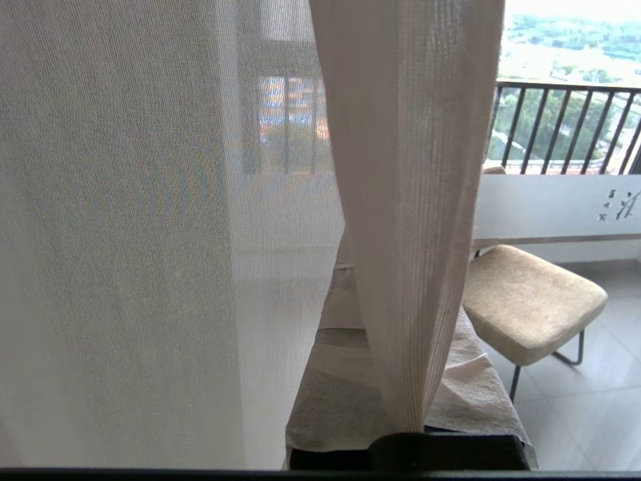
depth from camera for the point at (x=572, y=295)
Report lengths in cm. 162 centimeters
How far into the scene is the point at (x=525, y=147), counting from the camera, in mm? 2084 millimeters
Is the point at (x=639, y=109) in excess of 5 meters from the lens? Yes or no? No
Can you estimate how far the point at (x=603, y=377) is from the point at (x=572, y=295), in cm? 49 centimeters
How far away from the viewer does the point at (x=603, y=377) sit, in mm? 1801 millimeters
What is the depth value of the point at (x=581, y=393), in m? 1.73 meters
